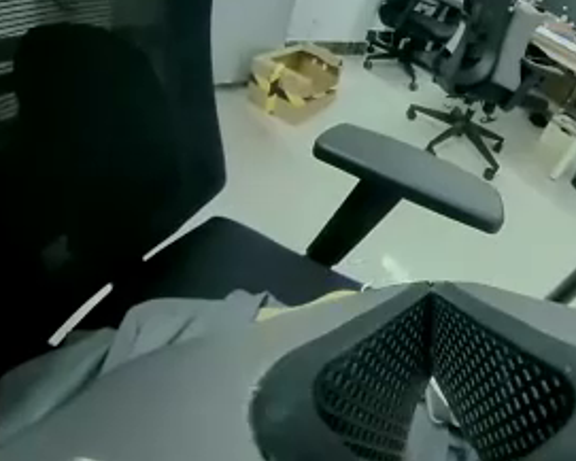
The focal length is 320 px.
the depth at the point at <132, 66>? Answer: ~30.9 cm
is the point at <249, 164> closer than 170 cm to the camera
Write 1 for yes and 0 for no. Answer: 1
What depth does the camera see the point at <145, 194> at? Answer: ~41.7 cm
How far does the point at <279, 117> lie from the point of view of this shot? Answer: ~147.8 cm
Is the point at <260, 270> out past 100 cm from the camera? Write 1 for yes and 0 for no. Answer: 0
